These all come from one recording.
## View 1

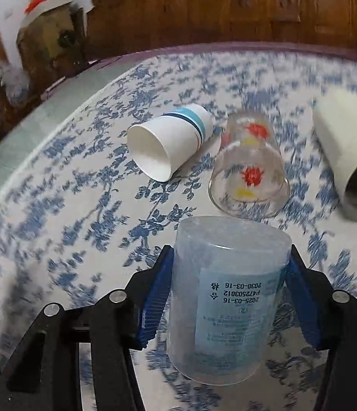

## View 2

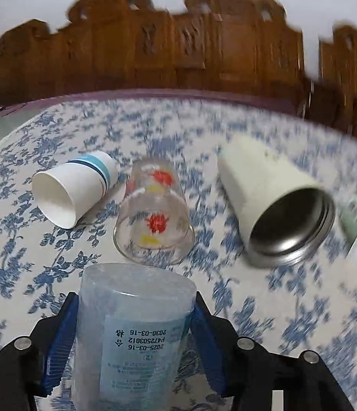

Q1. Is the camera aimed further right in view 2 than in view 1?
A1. Yes

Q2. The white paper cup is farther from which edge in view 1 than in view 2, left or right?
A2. Left

